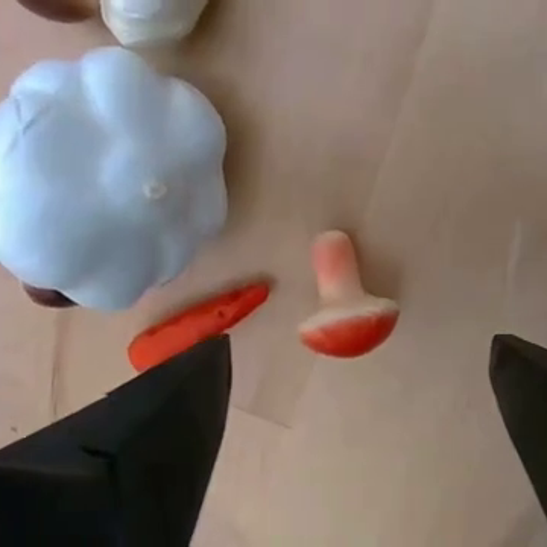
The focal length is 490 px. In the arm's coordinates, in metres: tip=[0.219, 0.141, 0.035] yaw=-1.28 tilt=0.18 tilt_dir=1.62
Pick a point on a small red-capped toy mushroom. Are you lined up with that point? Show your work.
Small red-capped toy mushroom: at (353, 321)
Spot straight below the gripper: (375, 322)
Error right in the picture ≈ -0.006 m
Error up in the picture ≈ 0.001 m
Picture right, in the arm's axes = (cos(yaw), sin(yaw)) = (cos(-1.28), sin(-1.28)) = (0.287, -0.958)
Picture up, in the arm's axes = (-sin(yaw), cos(yaw)) = (0.958, 0.287)
Move = error right × picture right + error up × picture up = -0.006 × (0.287, -0.958) + 0.001 × (0.958, 0.287) = (-0.001, 0.006) m
Goal = tip + move = (0.219, 0.141) + (-0.001, 0.006) = (0.218, 0.147) m
Length of the move = √((-0.001)² + 0.006²) = 0.006 m
Lined up (within 0.02 m)? 0.006 < 0.02, so yes
